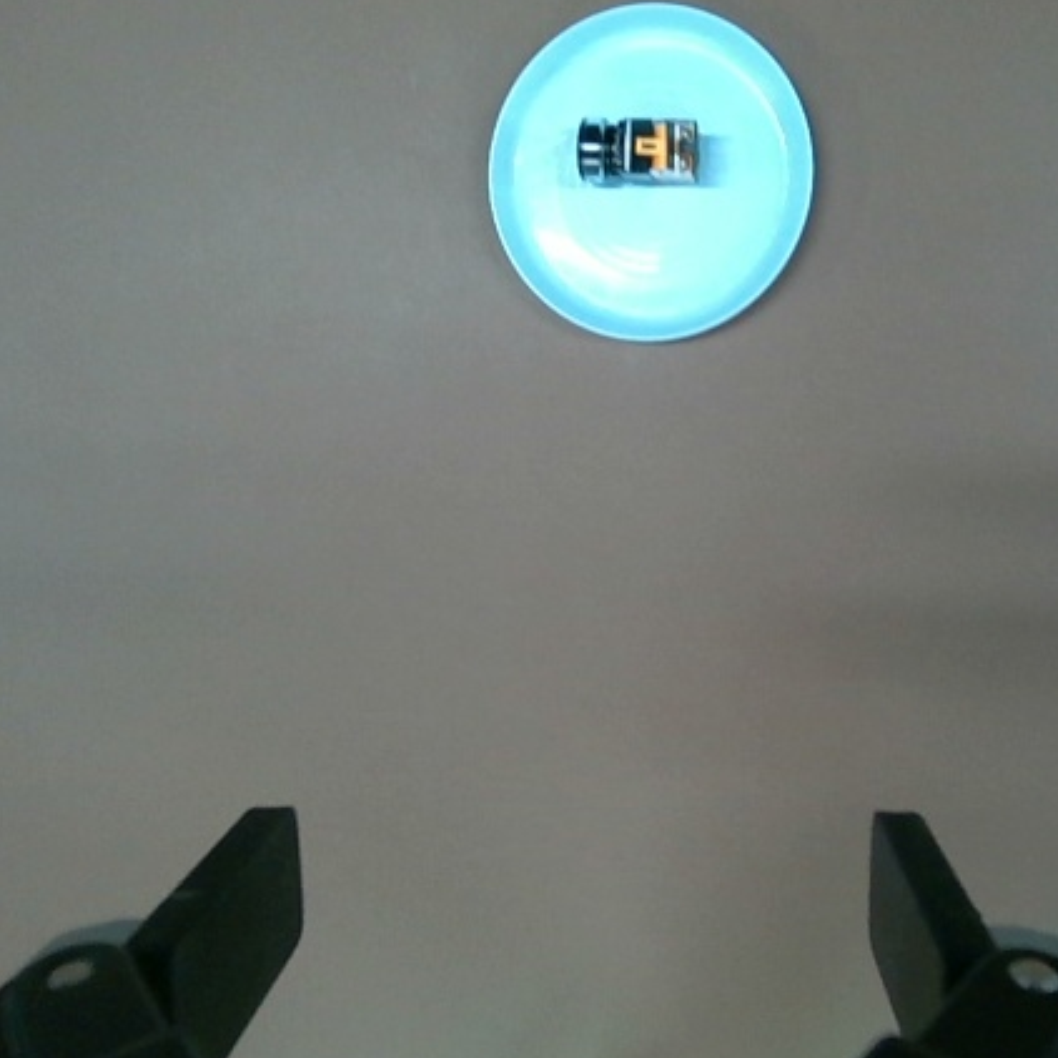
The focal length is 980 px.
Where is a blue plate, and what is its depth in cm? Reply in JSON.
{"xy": [643, 261], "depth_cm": 57.1}
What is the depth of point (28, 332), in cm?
63.0
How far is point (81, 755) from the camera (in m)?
0.673
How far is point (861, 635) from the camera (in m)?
0.594
